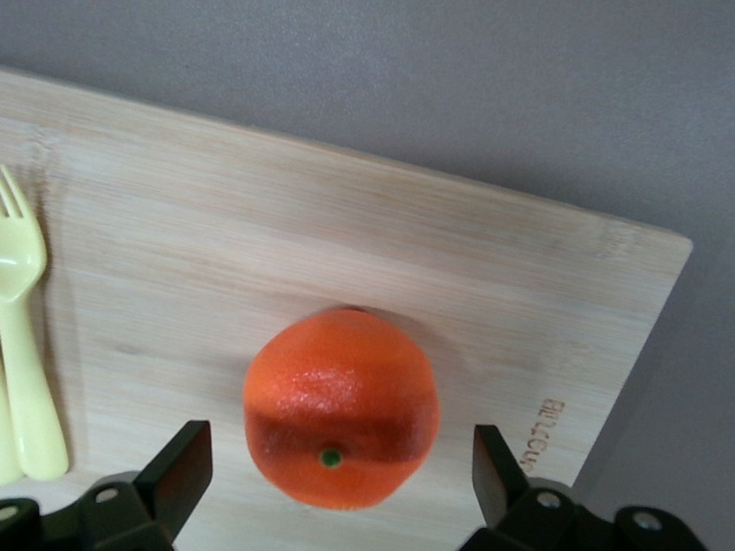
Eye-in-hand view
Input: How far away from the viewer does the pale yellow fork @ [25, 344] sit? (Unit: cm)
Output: 19.7 cm
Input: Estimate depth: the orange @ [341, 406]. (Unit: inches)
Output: 5.9 in
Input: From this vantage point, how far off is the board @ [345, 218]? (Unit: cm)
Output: 17.9 cm
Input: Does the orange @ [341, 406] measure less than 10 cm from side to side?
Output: Yes
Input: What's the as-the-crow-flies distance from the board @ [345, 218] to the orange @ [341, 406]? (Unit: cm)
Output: 7.3 cm
